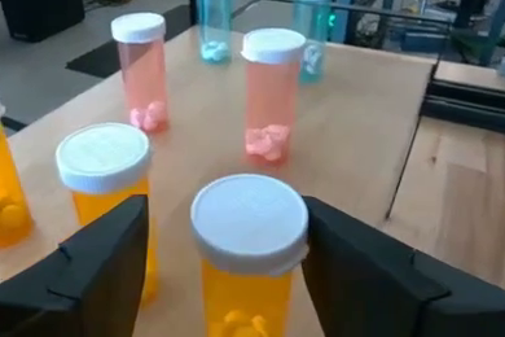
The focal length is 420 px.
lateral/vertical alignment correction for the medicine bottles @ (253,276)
0.3 cm right, 0.2 cm down
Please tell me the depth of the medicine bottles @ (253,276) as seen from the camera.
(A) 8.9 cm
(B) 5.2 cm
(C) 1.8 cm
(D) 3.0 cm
A
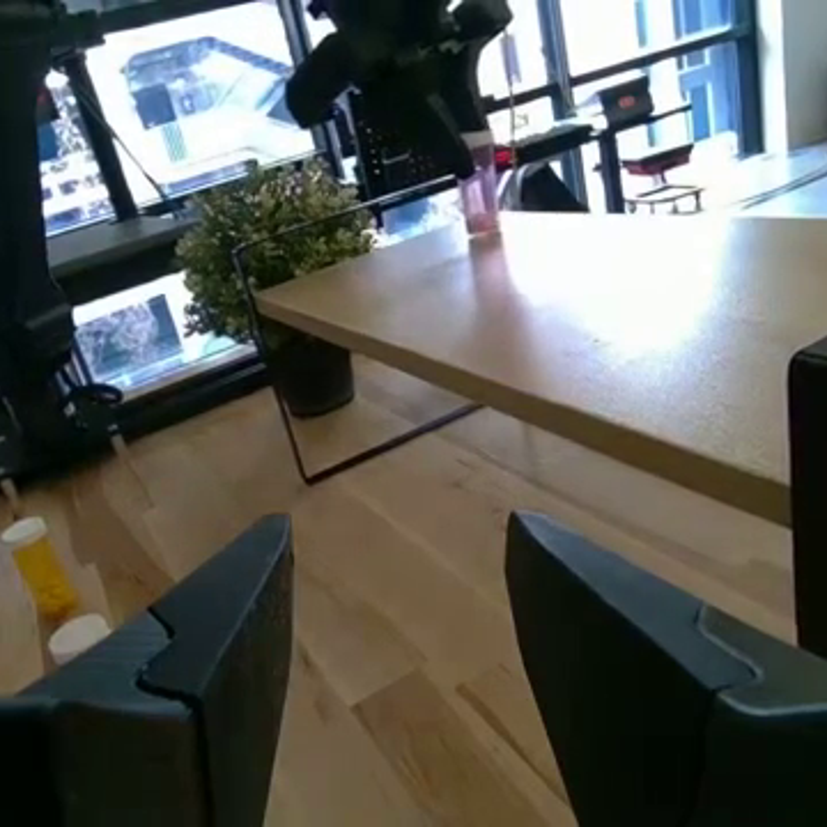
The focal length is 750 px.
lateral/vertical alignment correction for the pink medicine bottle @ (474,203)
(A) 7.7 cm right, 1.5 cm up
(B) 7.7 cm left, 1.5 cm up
A
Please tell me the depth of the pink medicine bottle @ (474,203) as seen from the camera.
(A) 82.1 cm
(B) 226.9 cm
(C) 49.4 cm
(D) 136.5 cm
C
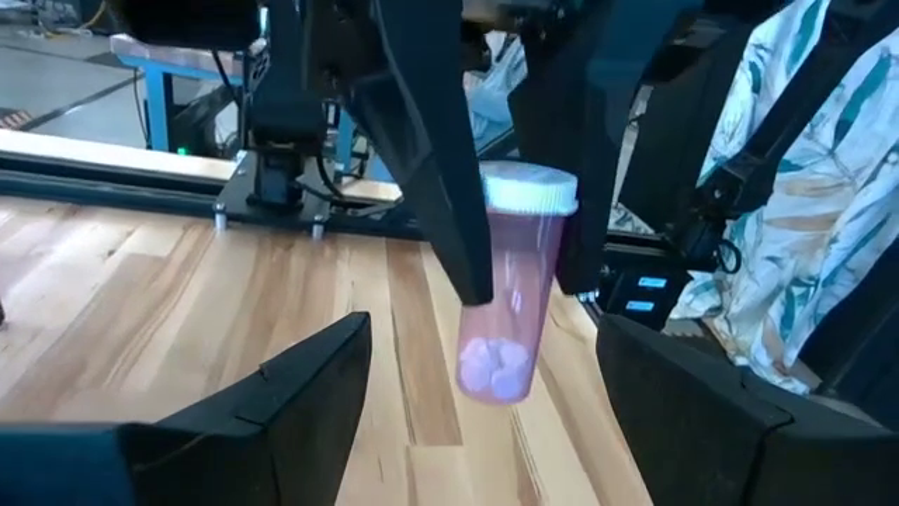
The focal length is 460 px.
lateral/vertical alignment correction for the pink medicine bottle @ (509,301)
0.4 cm right, 0.7 cm up
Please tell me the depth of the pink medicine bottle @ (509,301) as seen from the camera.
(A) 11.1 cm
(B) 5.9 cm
A
